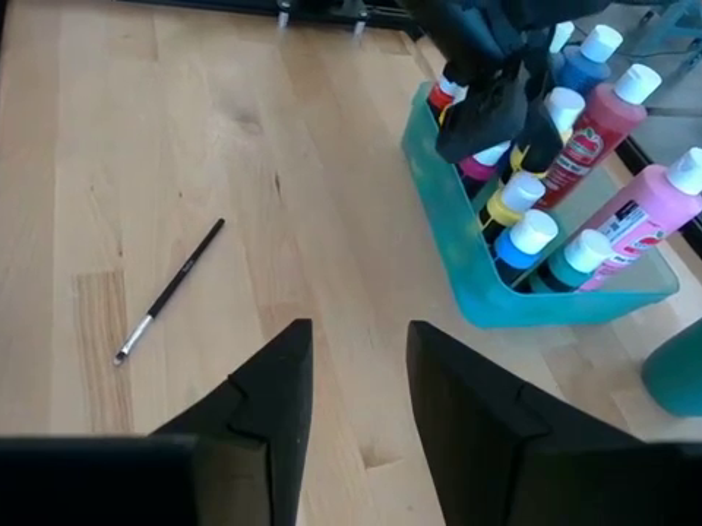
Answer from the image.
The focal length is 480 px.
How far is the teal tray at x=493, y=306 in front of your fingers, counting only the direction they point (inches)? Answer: 9.6 in.
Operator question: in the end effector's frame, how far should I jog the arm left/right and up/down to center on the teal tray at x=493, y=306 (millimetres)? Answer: 126 mm to the right / 111 mm down.
